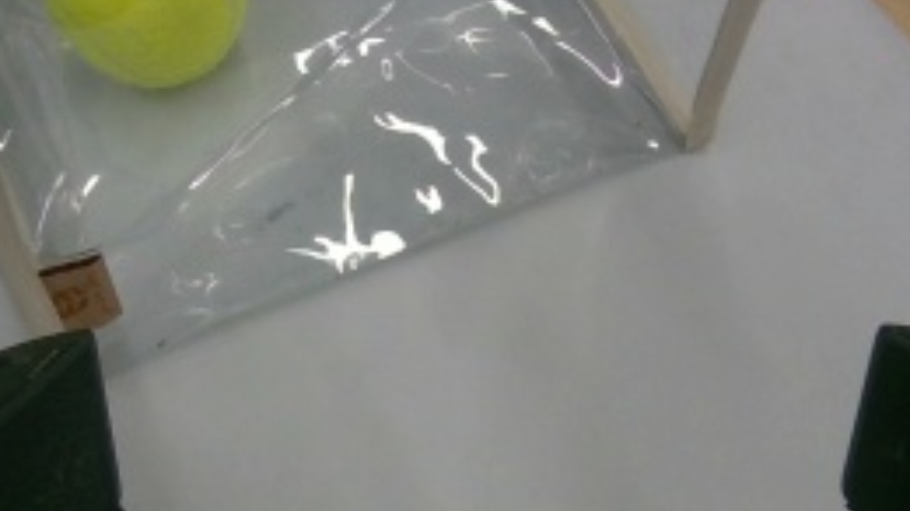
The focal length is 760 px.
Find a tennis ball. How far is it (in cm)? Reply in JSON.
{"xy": [145, 8], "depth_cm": 24.2}
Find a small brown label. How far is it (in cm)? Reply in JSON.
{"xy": [78, 281], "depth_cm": 20.6}
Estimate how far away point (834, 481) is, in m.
0.24
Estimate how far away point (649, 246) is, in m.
0.27
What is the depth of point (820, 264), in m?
0.27
